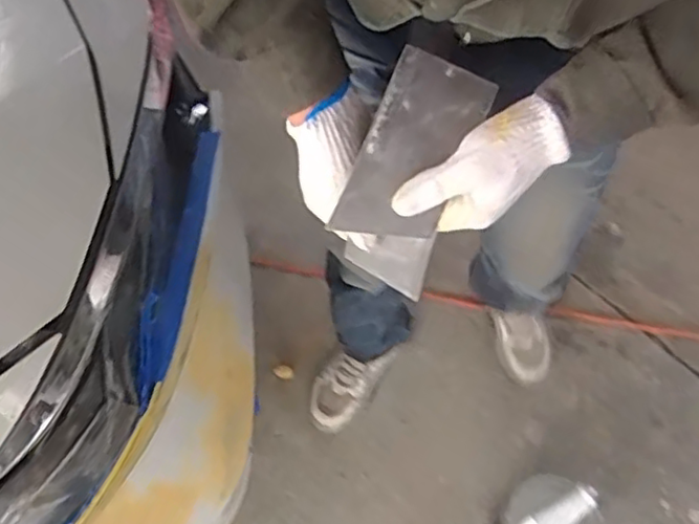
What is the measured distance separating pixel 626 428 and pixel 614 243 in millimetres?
400

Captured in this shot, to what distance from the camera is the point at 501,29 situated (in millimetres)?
377

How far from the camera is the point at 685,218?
4.848 ft

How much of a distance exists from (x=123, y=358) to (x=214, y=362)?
13.5cm

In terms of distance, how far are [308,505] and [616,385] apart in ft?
2.04

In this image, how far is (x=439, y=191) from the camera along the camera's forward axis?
1.543ft

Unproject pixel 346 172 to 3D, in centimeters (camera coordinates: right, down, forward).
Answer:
(-0.2, -6.7, 50.5)

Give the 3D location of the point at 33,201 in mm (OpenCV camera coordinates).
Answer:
(-251, -48, 532)

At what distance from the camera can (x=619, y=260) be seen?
1.44 meters

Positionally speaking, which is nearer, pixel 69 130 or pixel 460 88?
pixel 460 88

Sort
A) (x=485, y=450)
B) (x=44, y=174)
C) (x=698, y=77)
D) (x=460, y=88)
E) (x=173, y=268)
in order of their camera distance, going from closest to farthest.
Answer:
1. (x=698, y=77)
2. (x=460, y=88)
3. (x=44, y=174)
4. (x=173, y=268)
5. (x=485, y=450)

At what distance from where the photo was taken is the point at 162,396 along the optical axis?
629 mm

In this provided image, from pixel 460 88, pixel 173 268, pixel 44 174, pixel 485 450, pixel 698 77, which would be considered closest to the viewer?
pixel 698 77

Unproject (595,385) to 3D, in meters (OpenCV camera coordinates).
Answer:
(0.473, 0.236, 1.288)

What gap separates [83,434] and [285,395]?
75.0 centimetres

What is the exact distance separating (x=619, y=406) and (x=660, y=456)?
111 millimetres

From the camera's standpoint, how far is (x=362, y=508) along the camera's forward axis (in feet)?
3.83

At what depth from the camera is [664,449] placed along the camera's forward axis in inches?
49.26

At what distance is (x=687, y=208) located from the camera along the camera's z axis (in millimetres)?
1489

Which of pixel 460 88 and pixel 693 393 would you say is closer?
pixel 460 88

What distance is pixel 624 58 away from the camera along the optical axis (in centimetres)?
43.7

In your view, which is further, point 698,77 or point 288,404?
point 288,404

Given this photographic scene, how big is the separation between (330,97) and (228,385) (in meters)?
0.38
